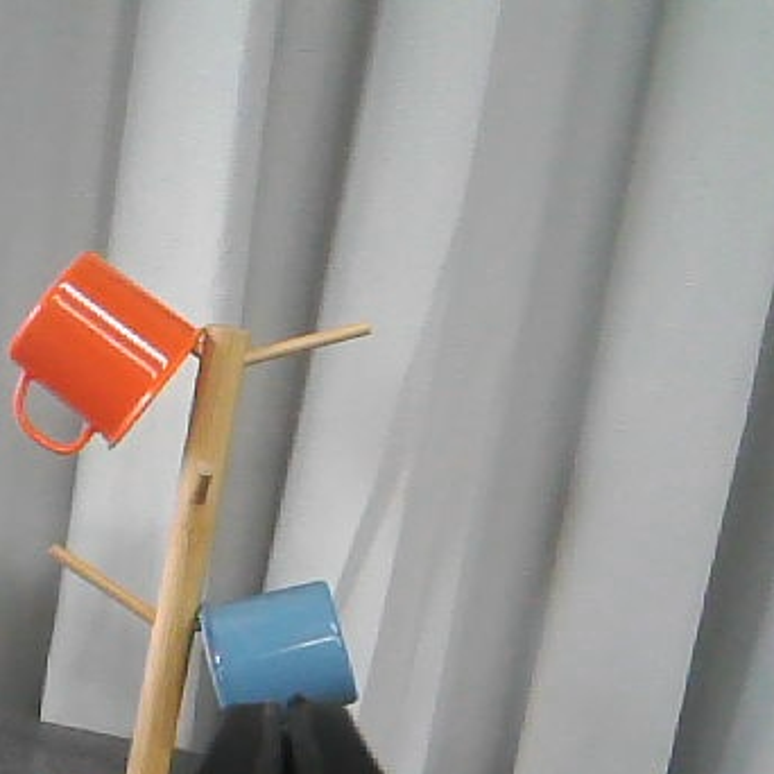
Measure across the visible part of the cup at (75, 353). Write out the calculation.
Actual size: about 6.6 cm
Endpoints: (29, 318), (144, 406)
Size in pixels = sqrt((144 - 29)^2 + (406 - 318)^2) = 145 px
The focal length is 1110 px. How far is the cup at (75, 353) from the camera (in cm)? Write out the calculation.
Depth = focal length * actual size / size in pixels = 1110 * 6.6 / 145 = 50.5 cm
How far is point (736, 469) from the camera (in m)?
0.687
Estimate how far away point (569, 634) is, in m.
0.702
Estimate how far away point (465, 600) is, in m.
0.710
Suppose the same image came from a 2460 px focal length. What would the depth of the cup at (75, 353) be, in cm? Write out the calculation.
Depth = focal length * actual size / size in pixels = 2460 * 6.6 / 145 = 112.0 cm
